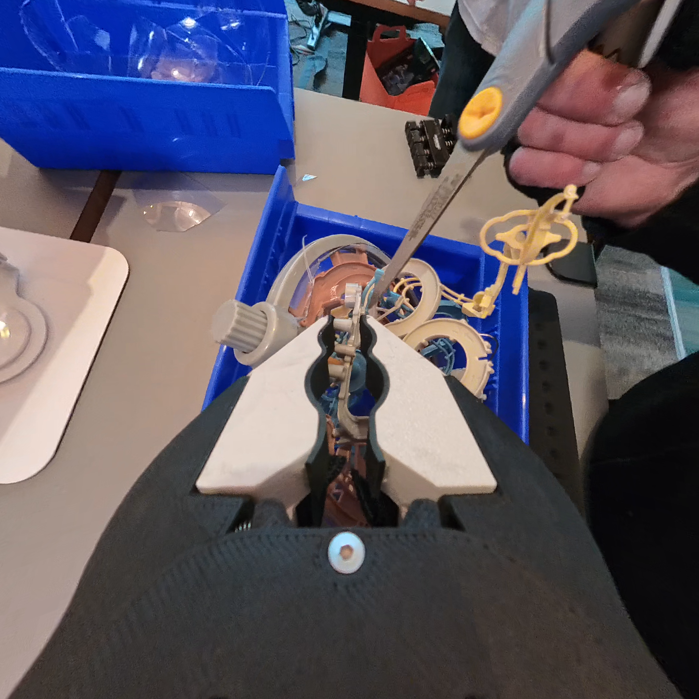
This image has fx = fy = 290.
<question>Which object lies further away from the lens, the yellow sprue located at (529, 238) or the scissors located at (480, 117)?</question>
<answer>That would be the yellow sprue.</answer>
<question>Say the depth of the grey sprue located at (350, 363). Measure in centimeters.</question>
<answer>Roughly 13.9 cm from the viewpoint.</answer>
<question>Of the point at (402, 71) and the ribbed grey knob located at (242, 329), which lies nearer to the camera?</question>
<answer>the ribbed grey knob located at (242, 329)</answer>
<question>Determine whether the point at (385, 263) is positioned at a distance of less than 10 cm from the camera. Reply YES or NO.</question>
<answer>NO</answer>
